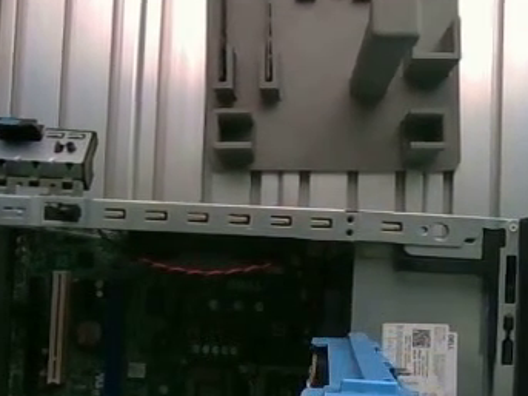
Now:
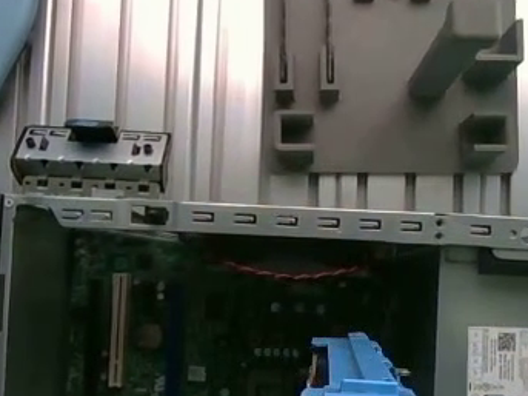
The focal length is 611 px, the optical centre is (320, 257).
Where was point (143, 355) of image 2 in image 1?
[84, 352]
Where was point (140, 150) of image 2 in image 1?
[63, 148]
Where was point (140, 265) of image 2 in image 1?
[81, 263]
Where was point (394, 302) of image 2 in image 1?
[333, 300]
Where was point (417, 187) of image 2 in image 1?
[360, 184]
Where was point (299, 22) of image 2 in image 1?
[241, 21]
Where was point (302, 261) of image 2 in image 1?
[217, 257]
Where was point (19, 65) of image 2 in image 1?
out of view
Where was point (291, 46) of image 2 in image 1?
[233, 45]
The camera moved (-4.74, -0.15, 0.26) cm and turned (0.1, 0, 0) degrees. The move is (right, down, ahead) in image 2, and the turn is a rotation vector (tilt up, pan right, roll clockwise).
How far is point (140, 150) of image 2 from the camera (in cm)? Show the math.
Same point in image 1: (63, 148)
Lens distortion: small
Without the rotation = (63, 148) rotated by (-0.1, 0, 0) degrees = (63, 149)
Parallax in x = 63 - 140 = -77 px
Pixels from centre = 63 - 320 = -257 px
Depth = (focal length * move right - pixels from centre * move ahead) / parallax = (611 * (-4.74) - (-257) * 0.26) / (-77) = (-2896.14 - (-66.82)) / (-77) = -2829.32 / (-77) = 36.7 cm
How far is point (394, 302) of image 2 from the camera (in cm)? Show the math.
Same point in image 1: (333, 300)
Lens distortion: small
Without the rotation = (333, 300) rotated by (-0.1, 0, 0) degrees = (333, 301)
Parallax in x = 333 - 394 = -61 px
Pixels from centre = 333 - 320 = 13 px
Depth = (focal length * move right - pixels from centre * move ahead) / parallax = (611 * (-4.74) - 13 * 0.26) / (-61) = (-2896.14 - 3.38) / (-61) = -2899.52 / (-61) = 47.5 cm
